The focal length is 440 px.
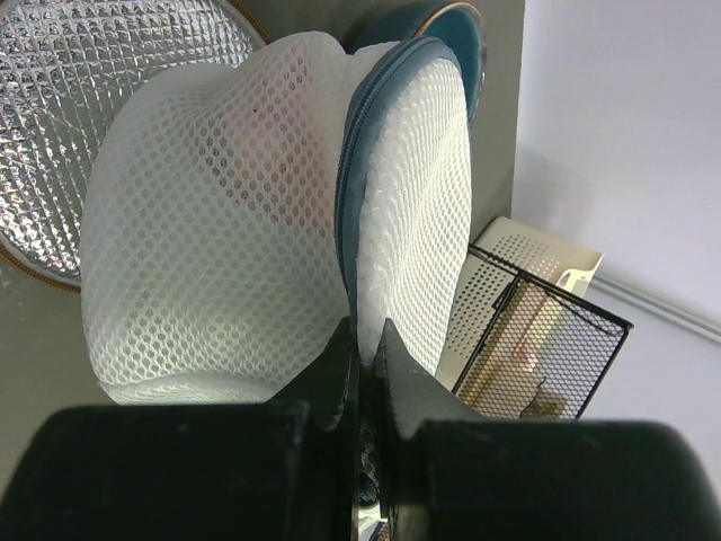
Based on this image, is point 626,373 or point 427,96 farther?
point 626,373

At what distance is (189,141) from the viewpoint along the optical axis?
0.140 m

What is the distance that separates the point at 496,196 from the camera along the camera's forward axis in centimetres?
77.7

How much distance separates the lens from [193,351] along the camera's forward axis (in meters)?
0.148

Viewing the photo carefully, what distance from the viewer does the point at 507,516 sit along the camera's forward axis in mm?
29

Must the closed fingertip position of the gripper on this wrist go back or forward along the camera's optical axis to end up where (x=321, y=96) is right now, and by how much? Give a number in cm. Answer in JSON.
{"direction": "back", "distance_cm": 2.1}

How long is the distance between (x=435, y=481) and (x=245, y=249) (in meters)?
0.121

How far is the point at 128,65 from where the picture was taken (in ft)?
0.644

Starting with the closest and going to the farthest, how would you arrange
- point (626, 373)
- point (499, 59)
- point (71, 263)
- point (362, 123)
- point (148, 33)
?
1. point (362, 123)
2. point (148, 33)
3. point (71, 263)
4. point (499, 59)
5. point (626, 373)

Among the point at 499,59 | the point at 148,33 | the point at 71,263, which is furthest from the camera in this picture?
the point at 499,59

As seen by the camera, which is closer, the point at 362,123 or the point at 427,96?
the point at 362,123

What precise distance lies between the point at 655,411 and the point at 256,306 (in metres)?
0.970

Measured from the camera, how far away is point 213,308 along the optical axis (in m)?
0.145

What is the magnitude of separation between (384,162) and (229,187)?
0.177ft

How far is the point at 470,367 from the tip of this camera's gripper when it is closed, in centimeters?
26.0

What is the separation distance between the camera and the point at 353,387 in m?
0.088

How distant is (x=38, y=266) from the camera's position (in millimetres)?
206

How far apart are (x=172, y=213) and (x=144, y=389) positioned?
61 millimetres

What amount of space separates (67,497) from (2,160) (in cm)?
20.3

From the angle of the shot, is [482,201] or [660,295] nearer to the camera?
[482,201]

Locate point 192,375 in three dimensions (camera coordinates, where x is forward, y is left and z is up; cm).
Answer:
(15.0, 6.0, -3.6)

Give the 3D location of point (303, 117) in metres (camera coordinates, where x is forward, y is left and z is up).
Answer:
(0.132, 0.019, 0.046)

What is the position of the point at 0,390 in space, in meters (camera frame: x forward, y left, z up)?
(0.221, 0.186, -0.061)

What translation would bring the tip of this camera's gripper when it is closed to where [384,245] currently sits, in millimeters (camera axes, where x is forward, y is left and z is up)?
(-32, -4, 26)

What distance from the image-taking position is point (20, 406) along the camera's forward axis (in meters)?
0.234

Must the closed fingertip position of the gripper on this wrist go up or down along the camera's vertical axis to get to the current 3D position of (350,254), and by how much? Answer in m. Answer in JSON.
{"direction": "up", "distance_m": 0.024}

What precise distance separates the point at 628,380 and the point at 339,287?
954 mm
